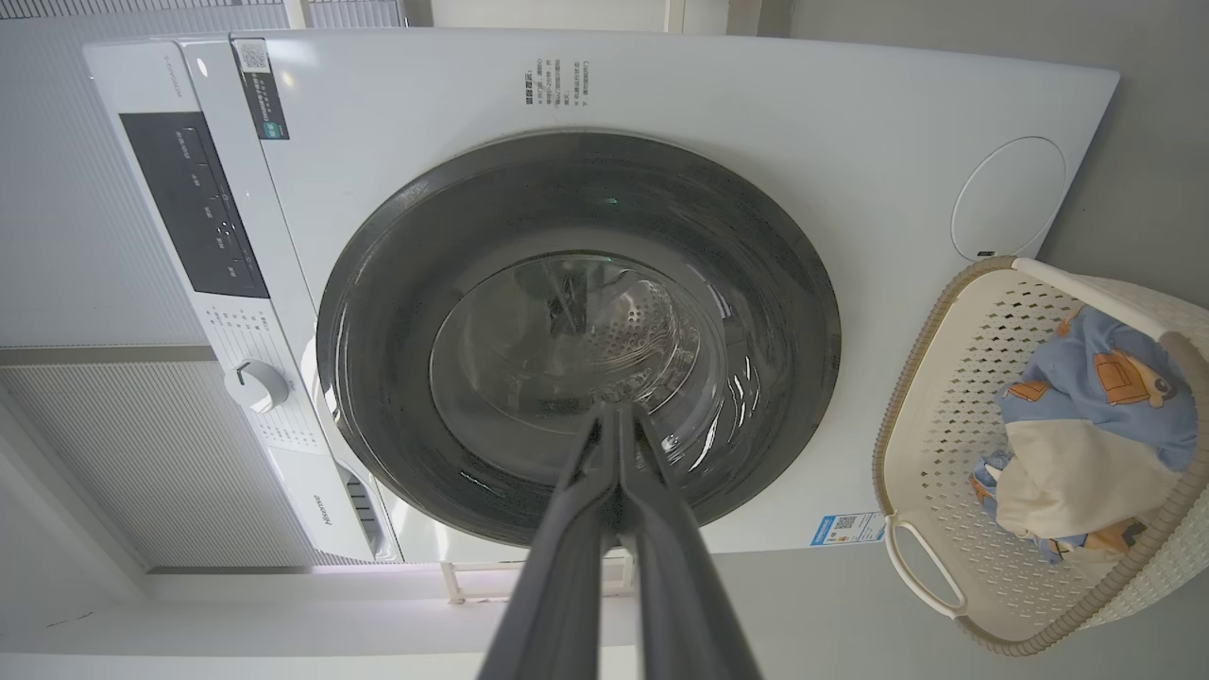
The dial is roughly 2 inches across.
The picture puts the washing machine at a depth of 14 inches.
